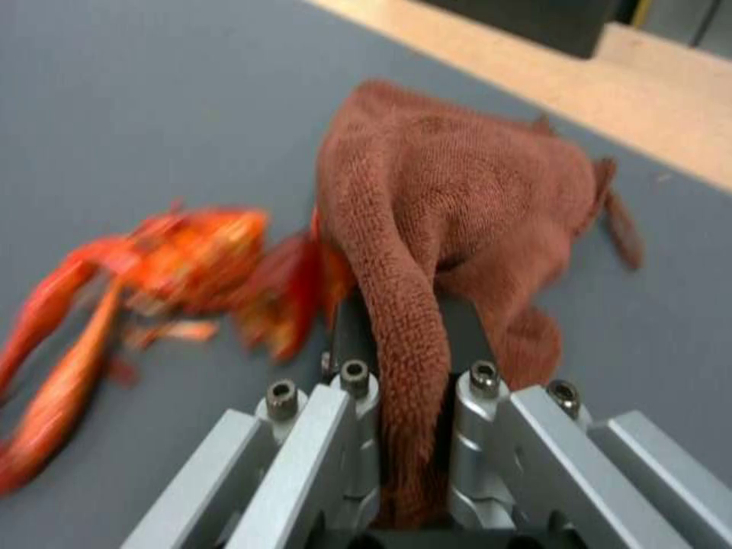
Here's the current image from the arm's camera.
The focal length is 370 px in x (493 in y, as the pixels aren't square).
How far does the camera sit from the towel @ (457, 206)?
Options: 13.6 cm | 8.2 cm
13.6 cm
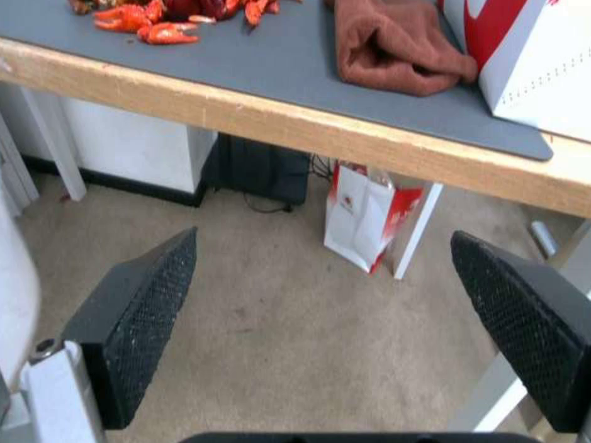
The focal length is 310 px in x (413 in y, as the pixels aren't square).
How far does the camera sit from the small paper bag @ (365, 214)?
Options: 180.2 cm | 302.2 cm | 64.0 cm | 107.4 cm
107.4 cm
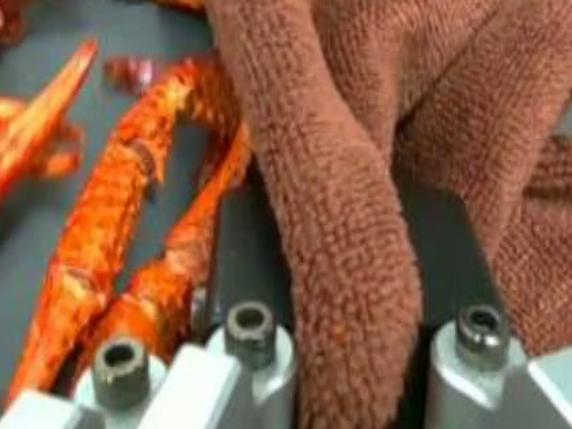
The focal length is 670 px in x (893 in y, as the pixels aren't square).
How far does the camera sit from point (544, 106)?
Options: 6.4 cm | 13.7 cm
13.7 cm
